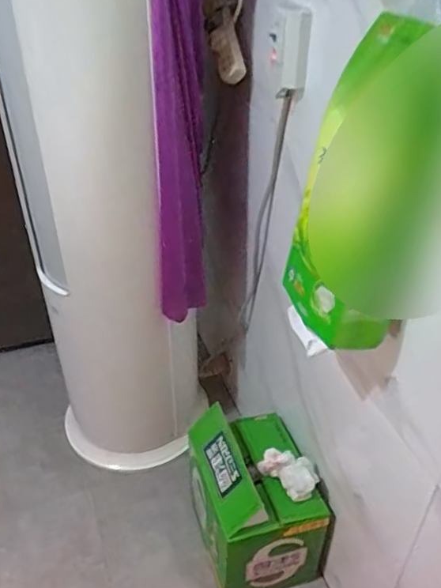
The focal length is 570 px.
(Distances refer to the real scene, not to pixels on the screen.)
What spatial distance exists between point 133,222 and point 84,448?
0.638 meters

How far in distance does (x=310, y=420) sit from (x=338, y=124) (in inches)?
25.35

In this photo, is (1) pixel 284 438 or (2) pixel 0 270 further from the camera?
(2) pixel 0 270

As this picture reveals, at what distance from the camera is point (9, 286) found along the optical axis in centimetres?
168.7

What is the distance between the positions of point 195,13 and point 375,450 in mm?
876

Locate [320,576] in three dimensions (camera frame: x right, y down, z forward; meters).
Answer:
(0.216, 0.610, 1.202)

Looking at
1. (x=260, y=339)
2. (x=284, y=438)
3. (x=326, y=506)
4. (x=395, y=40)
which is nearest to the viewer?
(x=395, y=40)

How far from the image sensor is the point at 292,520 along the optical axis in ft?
3.496

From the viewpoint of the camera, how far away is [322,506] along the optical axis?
1.067 m

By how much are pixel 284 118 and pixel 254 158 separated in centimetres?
15.6

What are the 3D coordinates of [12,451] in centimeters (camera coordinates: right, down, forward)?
(-55.0, 41.7, 146.4)

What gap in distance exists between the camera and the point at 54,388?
1.625 metres

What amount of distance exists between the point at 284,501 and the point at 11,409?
87.3 centimetres

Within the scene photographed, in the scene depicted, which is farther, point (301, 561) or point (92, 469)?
point (92, 469)

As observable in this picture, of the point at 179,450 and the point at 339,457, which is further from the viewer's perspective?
the point at 179,450

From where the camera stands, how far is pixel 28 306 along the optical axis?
5.692 ft

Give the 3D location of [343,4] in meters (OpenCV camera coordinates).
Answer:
(0.174, -0.410, 0.845)

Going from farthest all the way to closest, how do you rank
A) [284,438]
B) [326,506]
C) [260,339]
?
[260,339], [284,438], [326,506]

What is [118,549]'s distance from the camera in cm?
128.3

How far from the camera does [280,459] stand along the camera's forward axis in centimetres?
111.2

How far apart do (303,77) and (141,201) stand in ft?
1.401

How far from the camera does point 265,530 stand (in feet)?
3.467

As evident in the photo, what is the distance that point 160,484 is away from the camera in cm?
140.0
